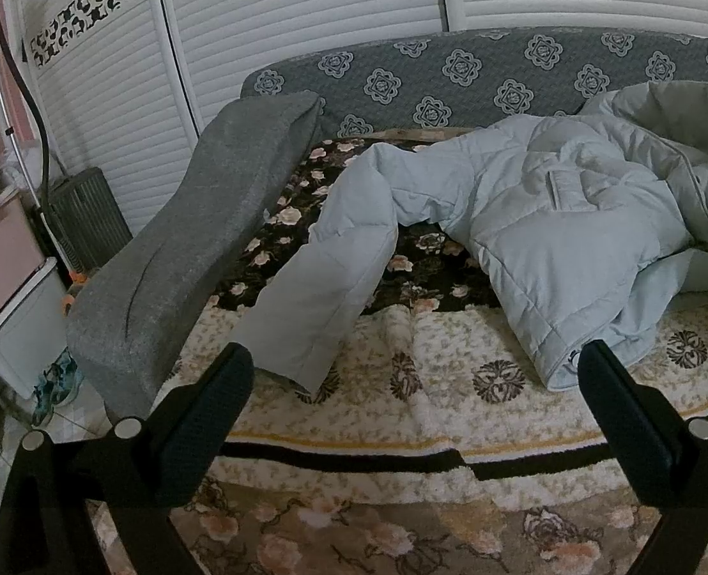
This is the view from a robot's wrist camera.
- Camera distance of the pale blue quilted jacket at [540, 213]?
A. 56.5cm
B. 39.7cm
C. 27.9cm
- B.
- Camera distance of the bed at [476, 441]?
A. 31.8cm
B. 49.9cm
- A.
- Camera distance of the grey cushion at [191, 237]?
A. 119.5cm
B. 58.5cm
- B.
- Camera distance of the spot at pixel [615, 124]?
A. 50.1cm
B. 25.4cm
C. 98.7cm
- A.
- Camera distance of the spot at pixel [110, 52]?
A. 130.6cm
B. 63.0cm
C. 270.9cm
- A.
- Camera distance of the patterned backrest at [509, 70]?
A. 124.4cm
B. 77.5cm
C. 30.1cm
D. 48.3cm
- B.
